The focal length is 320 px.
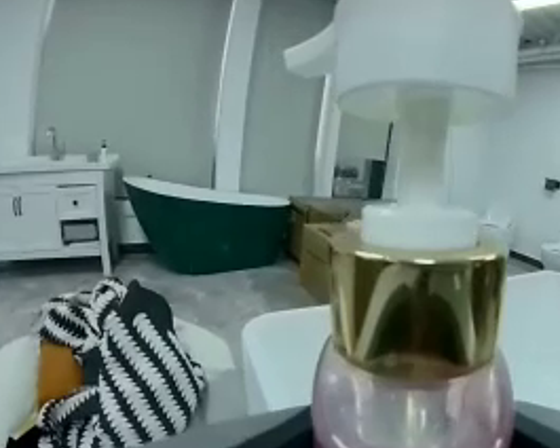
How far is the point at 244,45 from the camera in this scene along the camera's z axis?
9.375ft

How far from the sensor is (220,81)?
9.549 feet

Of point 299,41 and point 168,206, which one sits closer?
point 168,206

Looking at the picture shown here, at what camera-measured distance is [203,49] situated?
2.82 m

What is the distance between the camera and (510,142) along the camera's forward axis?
11.295 ft

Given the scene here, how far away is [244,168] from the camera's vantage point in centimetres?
320.5

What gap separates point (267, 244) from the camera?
274.8 centimetres

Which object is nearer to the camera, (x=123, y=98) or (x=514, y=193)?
(x=123, y=98)

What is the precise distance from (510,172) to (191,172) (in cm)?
378.3

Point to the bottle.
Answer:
(411,432)

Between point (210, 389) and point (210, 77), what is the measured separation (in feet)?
8.76

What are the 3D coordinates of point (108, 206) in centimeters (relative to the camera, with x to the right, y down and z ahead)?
(-131.4, -14.5, 252.8)

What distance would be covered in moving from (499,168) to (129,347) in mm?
4457

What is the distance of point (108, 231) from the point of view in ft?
8.37

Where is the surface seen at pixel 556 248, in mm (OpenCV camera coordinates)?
(2645, 205, 2317)

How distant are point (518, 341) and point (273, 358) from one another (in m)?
1.17

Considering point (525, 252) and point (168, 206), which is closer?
point (168, 206)

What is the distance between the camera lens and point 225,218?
2468 millimetres
